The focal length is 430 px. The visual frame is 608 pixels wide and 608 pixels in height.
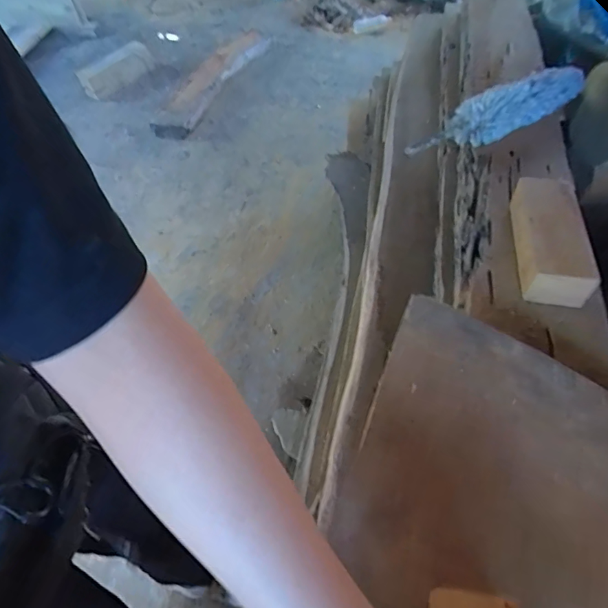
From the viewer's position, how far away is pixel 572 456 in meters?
0.31

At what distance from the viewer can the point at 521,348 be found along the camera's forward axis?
370 mm

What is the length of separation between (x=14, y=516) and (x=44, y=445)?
0.05 meters

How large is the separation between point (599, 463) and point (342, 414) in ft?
0.83

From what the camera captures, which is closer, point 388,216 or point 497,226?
point 497,226

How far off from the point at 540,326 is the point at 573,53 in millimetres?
832

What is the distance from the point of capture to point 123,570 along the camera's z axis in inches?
36.28

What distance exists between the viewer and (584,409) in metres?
0.34

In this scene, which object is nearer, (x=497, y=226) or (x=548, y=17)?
(x=497, y=226)

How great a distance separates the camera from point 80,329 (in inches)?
6.04

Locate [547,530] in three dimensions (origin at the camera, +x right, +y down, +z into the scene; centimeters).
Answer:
(16.1, 14.9, 28.2)

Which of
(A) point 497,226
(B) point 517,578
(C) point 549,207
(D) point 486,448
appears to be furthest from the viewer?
(A) point 497,226

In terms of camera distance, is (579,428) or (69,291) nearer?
(69,291)

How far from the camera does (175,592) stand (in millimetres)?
928

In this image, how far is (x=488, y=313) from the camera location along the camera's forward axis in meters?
0.43

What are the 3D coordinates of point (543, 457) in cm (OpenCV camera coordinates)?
(17.5, 11.3, 31.3)

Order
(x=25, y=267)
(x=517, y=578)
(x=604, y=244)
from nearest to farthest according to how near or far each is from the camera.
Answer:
(x=25, y=267), (x=517, y=578), (x=604, y=244)

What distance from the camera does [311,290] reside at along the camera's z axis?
4.739ft

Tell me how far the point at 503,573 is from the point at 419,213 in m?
0.57

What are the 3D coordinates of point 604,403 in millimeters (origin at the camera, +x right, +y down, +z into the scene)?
(237, 78, 337)

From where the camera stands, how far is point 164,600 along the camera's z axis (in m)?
0.93

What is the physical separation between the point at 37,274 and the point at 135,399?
5.5 centimetres

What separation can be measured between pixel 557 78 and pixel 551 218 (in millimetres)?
352
